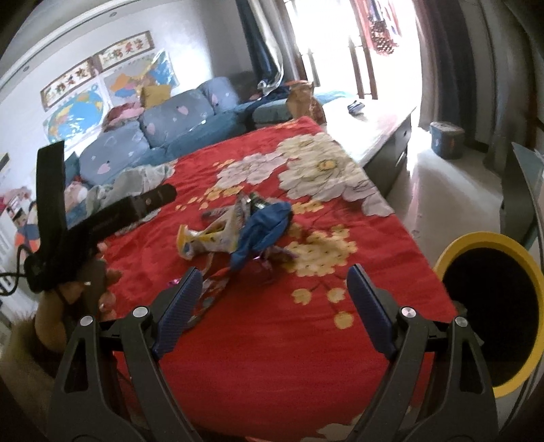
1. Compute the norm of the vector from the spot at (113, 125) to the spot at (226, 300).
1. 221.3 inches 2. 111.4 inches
2. 111.4 inches
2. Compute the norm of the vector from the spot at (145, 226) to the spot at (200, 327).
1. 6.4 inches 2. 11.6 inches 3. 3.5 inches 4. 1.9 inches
2. 11.6 inches
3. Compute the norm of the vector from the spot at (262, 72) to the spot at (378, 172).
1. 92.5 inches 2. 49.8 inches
1. 92.5 inches
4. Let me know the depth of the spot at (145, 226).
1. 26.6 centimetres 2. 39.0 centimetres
2. 39.0 centimetres
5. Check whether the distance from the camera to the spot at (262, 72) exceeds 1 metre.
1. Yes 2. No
1. Yes
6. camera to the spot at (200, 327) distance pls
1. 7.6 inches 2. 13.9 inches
1. 7.6 inches
